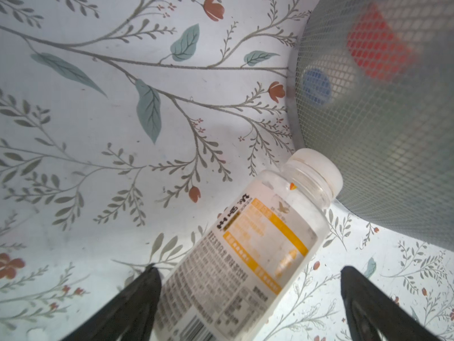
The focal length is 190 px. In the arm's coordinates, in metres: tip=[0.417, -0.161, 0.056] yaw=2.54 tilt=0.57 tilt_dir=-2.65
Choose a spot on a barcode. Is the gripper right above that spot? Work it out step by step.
Barcode: pixel (199, 328)
Going straight down, the gripper lands at: (252, 279)
Offset right in the picture ≈ -0.025 m
Offset up in the picture ≈ -0.015 m
Picture right, in the arm's axes = (cos(yaw), sin(yaw)) = (cos(2.54), sin(2.54)) = (-0.824, 0.566)
Picture up, in the arm's axes = (-sin(yaw), cos(yaw)) = (-0.566, -0.824)
Move = offset right × picture right + offset up × picture up = -0.025 × (-0.824, 0.566) + (-0.015) × (-0.566, -0.824) = (0.029, -0.002) m
New position = tip + move = (0.417, -0.161) + (0.029, -0.002) = (0.446, -0.163) m
Length of the move = √(0.029² + (-0.002)²) = 0.029 m
Lined up (within 0.02 m)? 0.029 ≥ 0.02, so no
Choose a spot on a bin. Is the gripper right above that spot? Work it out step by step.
Bin: pixel (424, 133)
Going straight down, the gripper lands at: (252, 279)
Offset right in the picture ≈ 0.069 m
Offset up in the picture ≈ 0.064 m
Picture right, in the arm's axes = (cos(yaw), sin(yaw)) = (cos(2.54), sin(2.54)) = (-0.824, 0.566)
Picture up, in the arm's axes = (-sin(yaw), cos(yaw)) = (-0.566, -0.824)
Move = offset right × picture right + offset up × picture up = 0.069 × (-0.824, 0.566) + 0.064 × (-0.566, -0.824) = (-0.093, -0.014) m
New position = tip + move = (0.417, -0.161) + (-0.093, -0.014) = (0.324, -0.175) m
Length of the move = √((-0.093)² + (-0.014)²) = 0.094 m
Lined up (within 0.02 m)? 0.094 ≥ 0.02, so no
